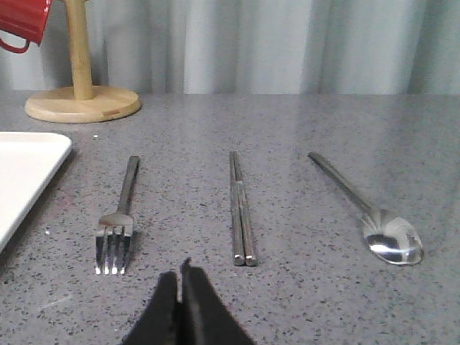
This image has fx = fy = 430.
Suppose a coordinate system puts the fork near x=116, y=228 at a lower x than the spoon near x=392, y=238. Toward which image side, left or right, does x increase?
right
Scanning sideways across the image, starting from which edge, right or left, would the spoon near x=392, y=238 turn up later?
left
In a right-to-left scan of the image, is the fork near x=116, y=228 met before or after the midpoint?
after
